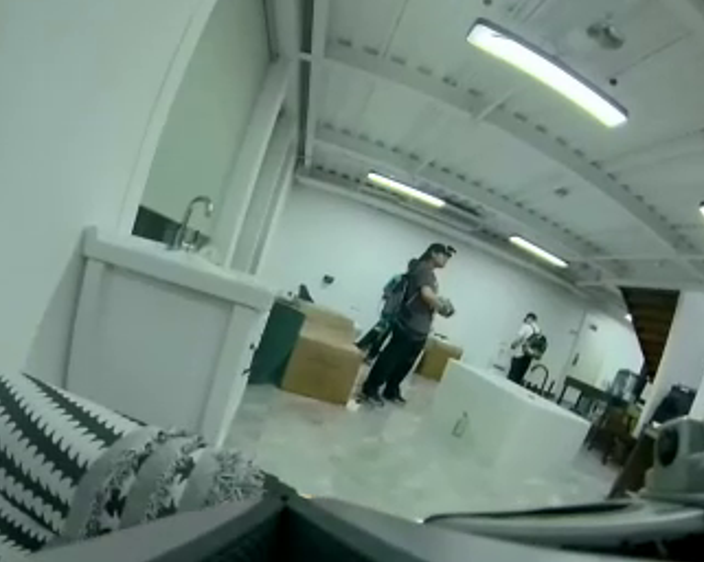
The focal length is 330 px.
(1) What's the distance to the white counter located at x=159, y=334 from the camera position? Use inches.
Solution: 27.5 inches
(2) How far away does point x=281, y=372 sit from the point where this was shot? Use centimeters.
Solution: 229.6 centimeters
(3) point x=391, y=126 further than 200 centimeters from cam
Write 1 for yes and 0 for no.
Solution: 1
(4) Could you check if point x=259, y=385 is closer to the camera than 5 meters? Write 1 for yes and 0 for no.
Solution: 1
